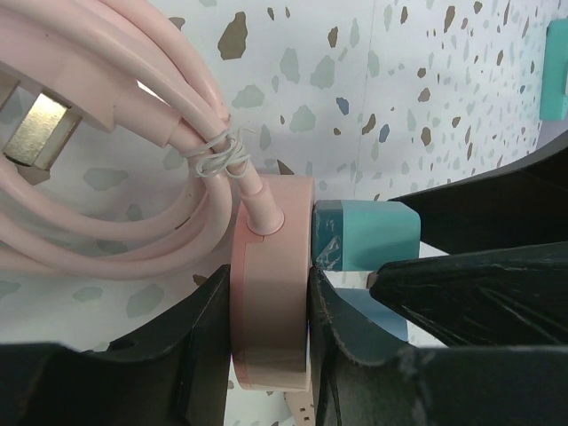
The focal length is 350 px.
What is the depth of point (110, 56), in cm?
7.4
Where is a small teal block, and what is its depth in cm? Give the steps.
Location: (555, 73)
Edges: (553, 20), (553, 120)
Size in pixels = 120 - 20 = 100 px
Real size ≈ 14.6 cm
Depth = focal length * real size / size in pixels = 350 * 14.6 / 100 = 51.1 cm
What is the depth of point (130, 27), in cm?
8.3
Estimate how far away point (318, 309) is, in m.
0.099
